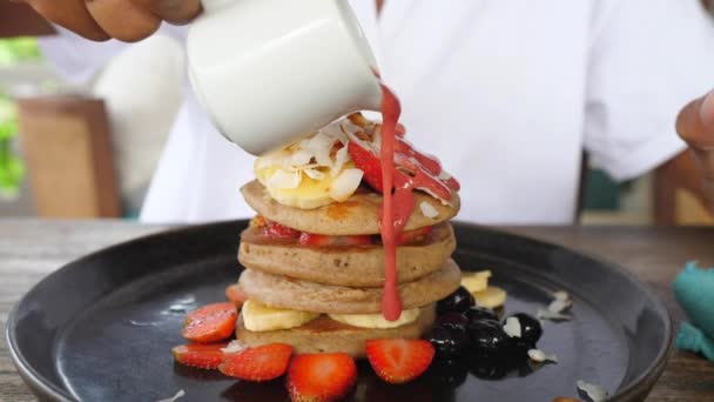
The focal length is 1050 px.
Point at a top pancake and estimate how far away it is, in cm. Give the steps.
Position in the image: (344, 213)
Edges: (246, 201), (452, 215)
Size in the image = sqrt((452 - 246)^2 + (215 - 201)^2) = 206 px
Real size ≈ 9.1 cm
Distance = focal length * real size / size in the image = 1050 * 9.1 / 206 = 46.4 cm
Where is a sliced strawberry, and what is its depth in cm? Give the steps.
Position in the image: (334, 240)
Edges: (300, 240), (371, 241)
Size in the image = sqrt((371 - 300)^2 + (241 - 240)^2) = 71 px
Real size ≈ 3.2 cm
Distance = focal length * real size / size in the image = 1050 * 3.2 / 71 = 47.3 cm
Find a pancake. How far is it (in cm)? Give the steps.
Position in the image: (344, 295)
Edges: (246, 293), (459, 283)
Size in the image = sqrt((459 - 246)^2 + (293 - 283)^2) = 213 px
Real size ≈ 9.6 cm
Distance = focal length * real size / size in the image = 1050 * 9.6 / 213 = 47.3 cm
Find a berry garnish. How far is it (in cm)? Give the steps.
Position in the image: (257, 362)
Edges: (219, 369), (291, 354)
Size in the image = sqrt((291 - 219)^2 + (369 - 354)^2) = 74 px
Real size ≈ 3.2 cm
Distance = focal length * real size / size in the image = 1050 * 3.2 / 74 = 45.4 cm
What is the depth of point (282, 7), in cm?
40.2
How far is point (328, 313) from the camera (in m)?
0.474
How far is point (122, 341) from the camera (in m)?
0.475
